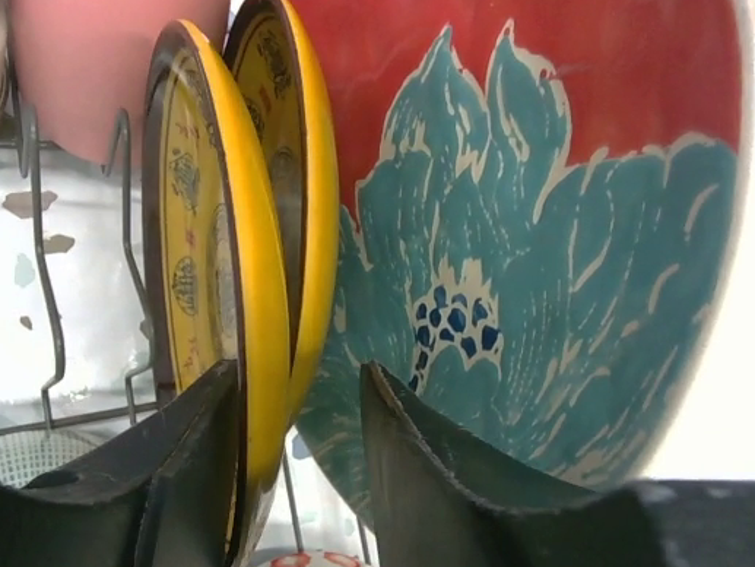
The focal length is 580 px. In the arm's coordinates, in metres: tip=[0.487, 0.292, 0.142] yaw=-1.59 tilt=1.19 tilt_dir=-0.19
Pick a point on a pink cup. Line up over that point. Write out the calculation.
Pink cup: pixel (92, 8)
Going straight down, the gripper lands at: (196, 414)
Offset right in the picture ~ -0.061 m
Offset up in the picture ~ 0.101 m
Picture right, in the arm's axes = (cos(yaw), sin(yaw)) = (cos(-1.59), sin(-1.59)) = (-0.019, -1.000)
Picture up, in the arm's axes = (-sin(yaw), cos(yaw)) = (1.000, -0.019)
Move = offset right * picture right + offset up * picture up = -0.061 * (-0.019, -1.000) + 0.101 * (1.000, -0.019) = (0.102, 0.059) m
Goal = tip + move = (0.487, 0.292) + (0.102, 0.059) = (0.589, 0.351) m
Distance to move = sqrt(0.102**2 + 0.059**2) = 0.118 m
Lined up to begin with (within 0.02 m)? 0.118 >= 0.02, so no
